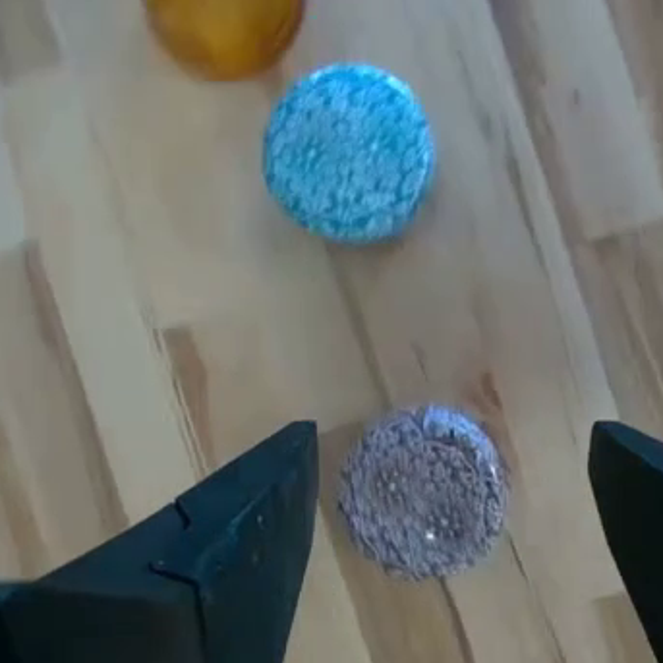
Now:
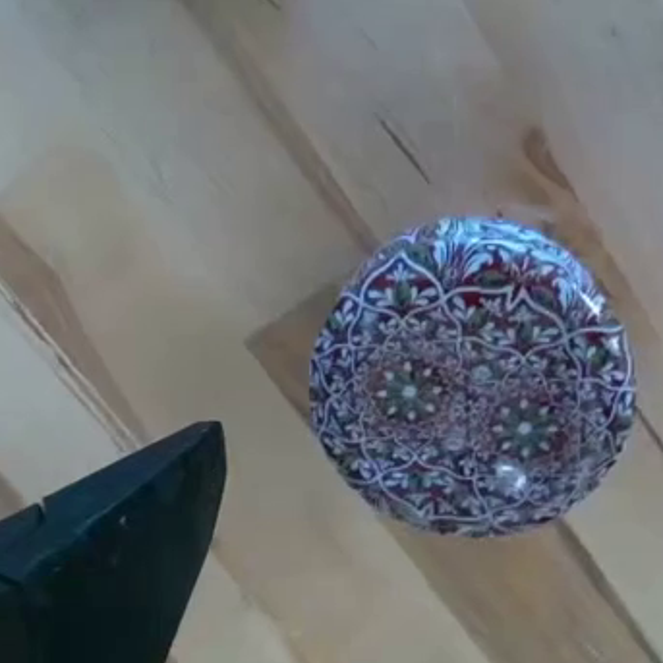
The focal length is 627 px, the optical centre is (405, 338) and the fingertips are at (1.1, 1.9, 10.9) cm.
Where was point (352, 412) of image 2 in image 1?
[361, 490]
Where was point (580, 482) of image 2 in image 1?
[465, 558]
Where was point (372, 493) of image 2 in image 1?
[356, 537]
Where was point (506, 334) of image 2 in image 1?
[447, 470]
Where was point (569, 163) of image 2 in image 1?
[503, 396]
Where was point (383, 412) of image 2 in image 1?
[376, 494]
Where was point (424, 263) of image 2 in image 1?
[417, 425]
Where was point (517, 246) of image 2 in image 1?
[463, 430]
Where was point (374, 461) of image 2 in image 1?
[363, 519]
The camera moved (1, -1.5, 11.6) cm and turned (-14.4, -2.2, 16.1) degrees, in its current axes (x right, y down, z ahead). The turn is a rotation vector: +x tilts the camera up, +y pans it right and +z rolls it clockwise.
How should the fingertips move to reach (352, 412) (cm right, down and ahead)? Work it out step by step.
Match in image 1: (361, 490)
Lens distortion: small
Without the rotation = (361, 490) rotated by (14.4, 2.2, -16.1) degrees = (407, 334)
Parallax in y = 334 - 412 = -78 px
Pixels from centre = 334 - 338 = -4 px
Depth = (focal length * move down - pixels from centre * move ahead) / parallax = (627 * (-1.5) - (-4) * 11.6) / (-78) = (-940.5 - (-46.4)) / (-78) = -894.1 / (-78) = 11.5 cm
Right of the camera = (x - centre x) * depth / focal length = (352 - 405) * 11.5 / 627 = -1.0 cm
Down from the camera = (y - centre y) * depth / focal length = (412 - 338) * 11.5 / 627 = 1.4 cm
Offset = (right, down, depth) - fingertips = (-1.0, 1.4, 11.5) - (1.1, 1.9, 10.9) = (-2.1, -0.5, 0.6) cm
Would closing now pinch that exact spot? maybe
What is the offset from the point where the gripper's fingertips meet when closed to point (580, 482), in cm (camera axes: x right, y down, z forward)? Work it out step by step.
Match in image 1: (465, 558)
Lens distortion: small
Without the rotation = (465, 558) rotated by (14.4, 2.2, -16.1) degrees = (520, 368)
Parallax in y = 368 - 482 = -114 px
Pixels from centre = 368 - 338 = 30 px
Depth = (focal length * move down - pixels from centre * move ahead) / parallax = (627 * (-1.5) - 30 * 11.6) / (-114) = (-940.5 - 348) / (-114) = -1288.5 / (-114) = 11.3 cm
Right of the camera = (x - centre x) * depth / focal length = (580 - 405) * 11.3 / 627 = 3.2 cm
Down from the camera = (y - centre y) * depth / focal length = (482 - 338) * 11.3 / 627 = 2.6 cm
Offset = (right, down, depth) - fingertips = (3.2, 2.6, 11.3) - (1.1, 1.9, 10.9) = (2.1, 0.7, 0.4) cm
Would closing now pinch that exact spot? maybe
